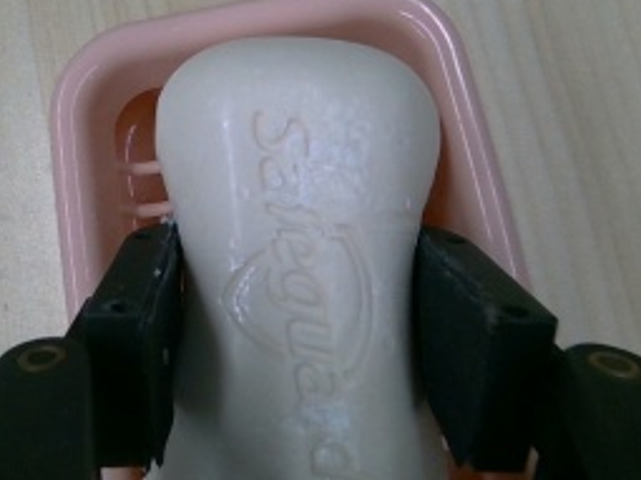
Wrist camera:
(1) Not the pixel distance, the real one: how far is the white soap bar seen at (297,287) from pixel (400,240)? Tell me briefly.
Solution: Looks like 16 mm.
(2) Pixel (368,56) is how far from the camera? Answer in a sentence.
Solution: It's roughly 82 mm from the lens.
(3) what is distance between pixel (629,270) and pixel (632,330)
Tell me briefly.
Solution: Approximately 14 mm.
